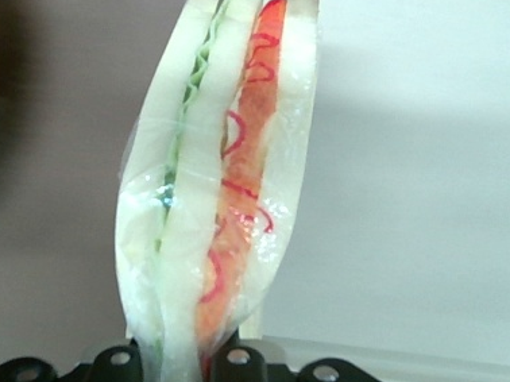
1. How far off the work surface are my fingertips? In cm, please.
Around 17.2 centimetres.
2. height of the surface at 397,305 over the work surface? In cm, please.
Around 0.0 centimetres.
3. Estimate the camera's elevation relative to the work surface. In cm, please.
Around 31.4 centimetres.
